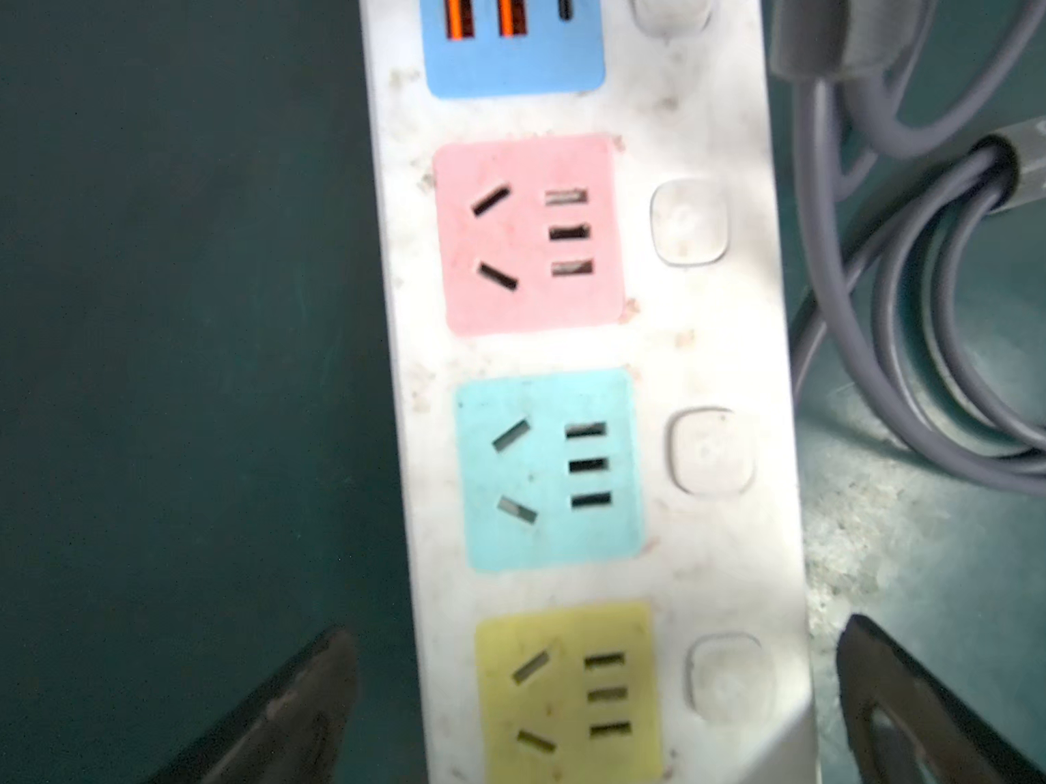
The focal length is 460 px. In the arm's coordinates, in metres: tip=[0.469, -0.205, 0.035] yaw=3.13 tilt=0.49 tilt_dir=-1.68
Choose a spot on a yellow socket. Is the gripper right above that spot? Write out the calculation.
Yellow socket: at (568, 699)
Where the gripper would land: (578, 654)
Gap right in the picture ≈ -0.002 m
Gap up in the picture ≈ -0.004 m
Picture right, in the arm's axes = (cos(yaw), sin(yaw)) = (cos(3.13), sin(3.13)) = (-1.000, 0.012)
Picture up, in the arm's axes = (-sin(yaw), cos(yaw)) = (-0.012, -1.000)
Move = gap right · picture right + gap up · picture up = -0.002 · (-1.000, 0.012) + (-0.004) · (-0.012, -1.000) = (0.002, 0.004) m
Goal = tip + move = (0.469, -0.205) + (0.002, 0.004) = (0.471, -0.201) m
Distance to move = √(0.002² + 0.004²) = 0.004 m
Lined up (within 0.02 m)? 0.004 < 0.02, so yes
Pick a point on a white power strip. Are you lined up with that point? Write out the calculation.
White power strip: at (711, 340)
Where the gripper would land: (578, 654)
Gap right in the picture ≈ 0.025 m
Gap up in the picture ≈ 0.059 m
Picture right, in the arm's axes = (cos(yaw), sin(yaw)) = (cos(3.13), sin(3.13)) = (-1.000, 0.012)
Picture up, in the arm's axes = (-sin(yaw), cos(yaw)) = (-0.012, -1.000)
Move = gap right · picture right + gap up · picture up = 0.025 · (-1.000, 0.012) + 0.059 · (-0.012, -1.000) = (-0.026, -0.059) m
Goal = tip + move = (0.469, -0.205) + (-0.026, -0.059) = (0.443, -0.264) m
Distance to move = √((-0.026)² + (-0.059)²) = 0.064 m
Lined up (within 0.02 m)? 0.064 ≥ 0.02, so no
